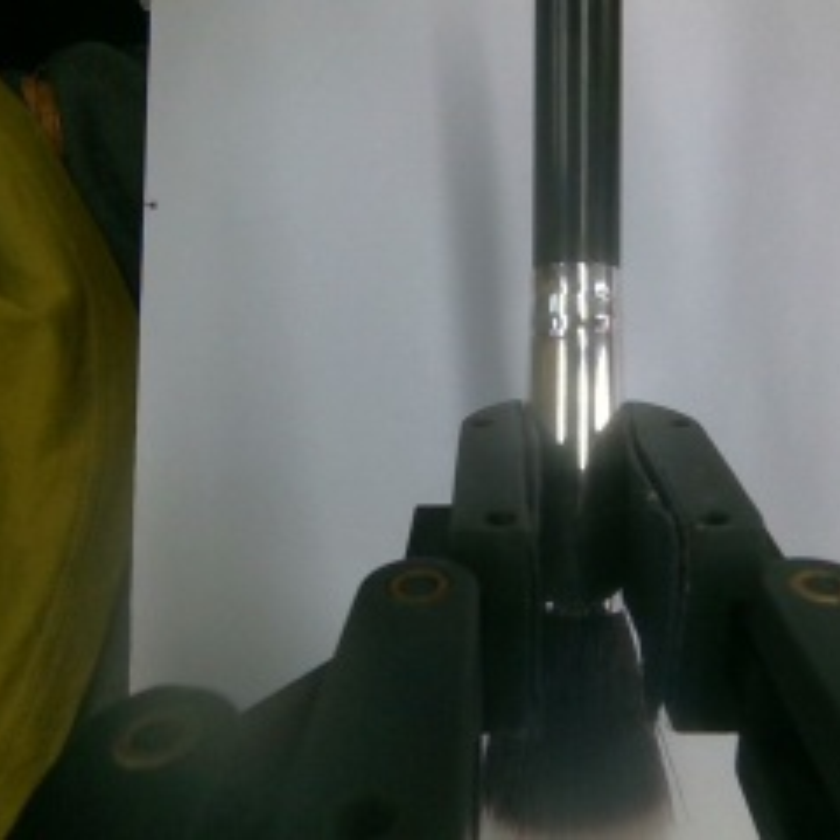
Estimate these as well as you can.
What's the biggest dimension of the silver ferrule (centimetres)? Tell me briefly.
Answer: Probably 2.2 cm.
